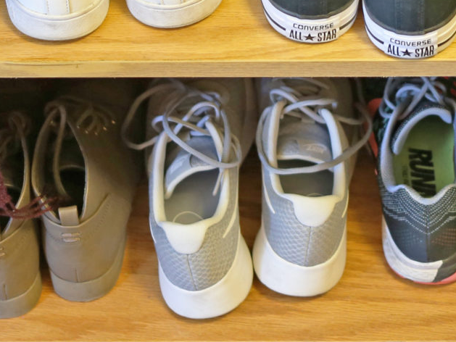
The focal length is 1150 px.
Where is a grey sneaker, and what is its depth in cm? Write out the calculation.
Pixel: (199, 190)
Edges: (194, 80), (203, 317)
Size in the image = sqrt((203 - 194)^2 + (317 - 80)^2) = 237 px
Real size ≈ 21.4 cm
Distance = focal length * real size / size in the image = 1150 * 21.4 / 237 = 103.8 cm
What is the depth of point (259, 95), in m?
1.14
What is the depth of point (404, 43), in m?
0.86
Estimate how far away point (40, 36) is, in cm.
87.4
